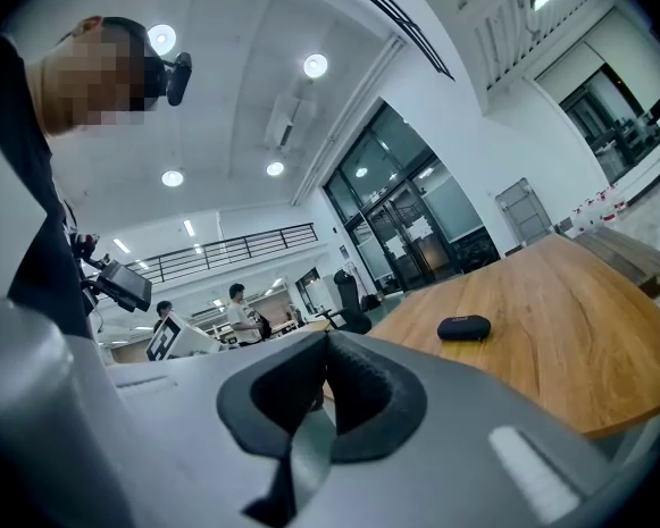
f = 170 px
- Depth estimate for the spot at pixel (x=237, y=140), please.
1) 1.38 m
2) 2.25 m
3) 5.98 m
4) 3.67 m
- 4
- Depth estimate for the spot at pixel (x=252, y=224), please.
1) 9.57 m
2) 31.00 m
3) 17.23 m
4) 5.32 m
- 4
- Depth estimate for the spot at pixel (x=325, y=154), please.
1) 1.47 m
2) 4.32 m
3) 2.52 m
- 2
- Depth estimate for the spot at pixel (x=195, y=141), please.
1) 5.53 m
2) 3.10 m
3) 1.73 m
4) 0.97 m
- 2
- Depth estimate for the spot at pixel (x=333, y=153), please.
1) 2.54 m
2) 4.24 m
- 2
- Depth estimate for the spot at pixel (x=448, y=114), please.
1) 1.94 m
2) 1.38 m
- 1
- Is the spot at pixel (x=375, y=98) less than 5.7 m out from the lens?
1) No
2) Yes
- 2
